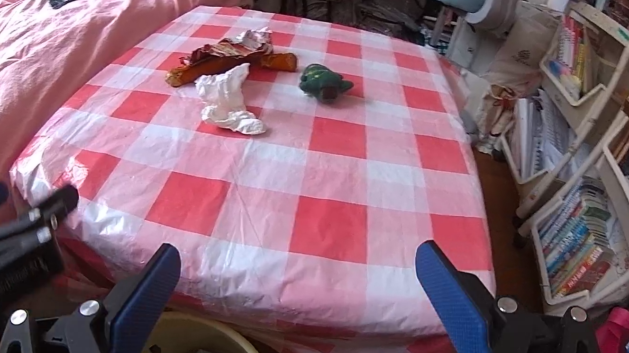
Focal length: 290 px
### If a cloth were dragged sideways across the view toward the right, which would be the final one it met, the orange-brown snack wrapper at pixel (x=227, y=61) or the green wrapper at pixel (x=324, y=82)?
the green wrapper

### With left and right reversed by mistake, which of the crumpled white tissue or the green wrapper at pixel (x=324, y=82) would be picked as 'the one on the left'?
the green wrapper

